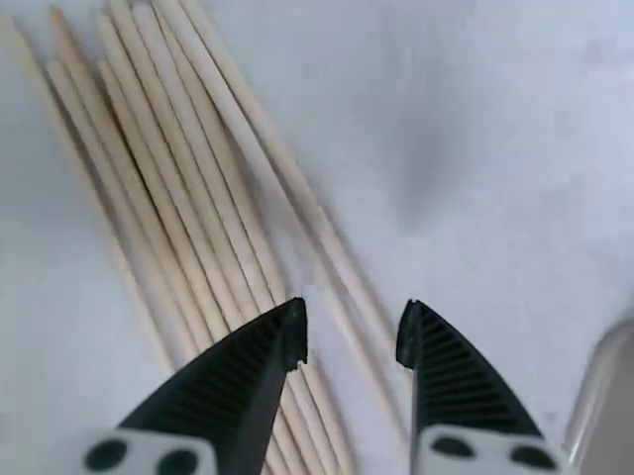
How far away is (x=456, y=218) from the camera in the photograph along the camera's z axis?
6.05 inches

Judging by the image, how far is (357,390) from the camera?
0.551 ft

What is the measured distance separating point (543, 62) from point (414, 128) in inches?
1.79

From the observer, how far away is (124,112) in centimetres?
13.3

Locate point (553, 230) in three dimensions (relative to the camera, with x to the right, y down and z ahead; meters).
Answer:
(0.080, -0.003, 0.158)

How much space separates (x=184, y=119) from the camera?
136mm

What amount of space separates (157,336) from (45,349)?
3.8cm

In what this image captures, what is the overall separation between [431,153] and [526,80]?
0.038 m

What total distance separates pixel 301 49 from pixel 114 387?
5.20 inches

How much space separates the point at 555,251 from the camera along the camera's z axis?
0.526 feet

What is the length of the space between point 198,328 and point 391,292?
2.70 inches

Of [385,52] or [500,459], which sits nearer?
[500,459]

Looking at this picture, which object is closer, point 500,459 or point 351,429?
point 500,459

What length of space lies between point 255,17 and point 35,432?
0.543 ft

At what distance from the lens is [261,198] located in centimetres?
14.6

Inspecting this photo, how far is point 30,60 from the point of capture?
12.9 centimetres

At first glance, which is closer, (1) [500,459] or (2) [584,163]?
(1) [500,459]

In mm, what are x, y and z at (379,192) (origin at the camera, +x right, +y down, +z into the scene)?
(18, -15, 149)

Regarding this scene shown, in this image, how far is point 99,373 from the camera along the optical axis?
15.9cm

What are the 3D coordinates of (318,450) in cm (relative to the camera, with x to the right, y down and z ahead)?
(-0.3, 8.3, 17.4)

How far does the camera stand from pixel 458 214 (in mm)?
153
